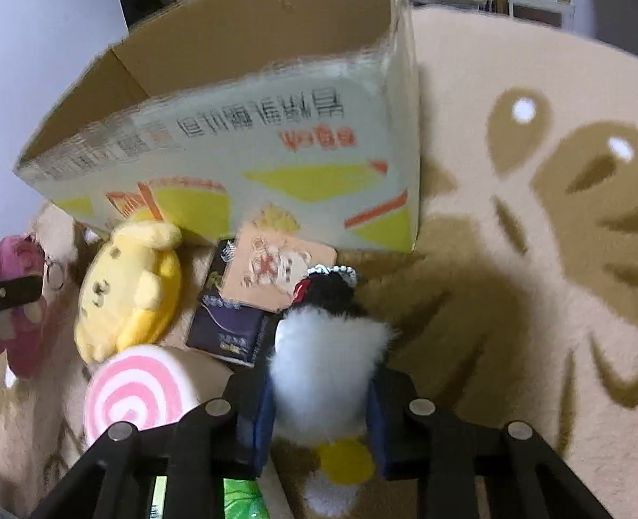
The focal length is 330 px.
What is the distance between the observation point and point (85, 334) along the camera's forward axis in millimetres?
169

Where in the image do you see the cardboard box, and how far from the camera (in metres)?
(235,142), 0.116 metres

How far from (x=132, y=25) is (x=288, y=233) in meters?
1.152

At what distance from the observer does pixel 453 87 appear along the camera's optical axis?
20.9 centimetres

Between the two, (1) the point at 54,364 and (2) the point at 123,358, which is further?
(1) the point at 54,364

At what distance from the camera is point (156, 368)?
11.0 cm

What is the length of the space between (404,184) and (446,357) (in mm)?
76

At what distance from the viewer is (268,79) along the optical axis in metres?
0.089

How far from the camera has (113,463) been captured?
2.06 inches

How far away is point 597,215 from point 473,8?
3.138ft

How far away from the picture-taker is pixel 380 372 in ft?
0.320

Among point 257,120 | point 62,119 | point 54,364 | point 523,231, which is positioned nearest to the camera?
point 257,120

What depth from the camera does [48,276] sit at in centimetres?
26.1

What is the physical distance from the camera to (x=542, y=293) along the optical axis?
0.420ft

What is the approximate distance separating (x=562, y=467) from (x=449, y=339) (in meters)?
0.089

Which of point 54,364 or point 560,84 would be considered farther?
point 54,364

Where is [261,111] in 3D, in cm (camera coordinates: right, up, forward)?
(-1.9, 4.9, 10.0)

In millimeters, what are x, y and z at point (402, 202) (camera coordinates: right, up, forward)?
(34, 23, 130)
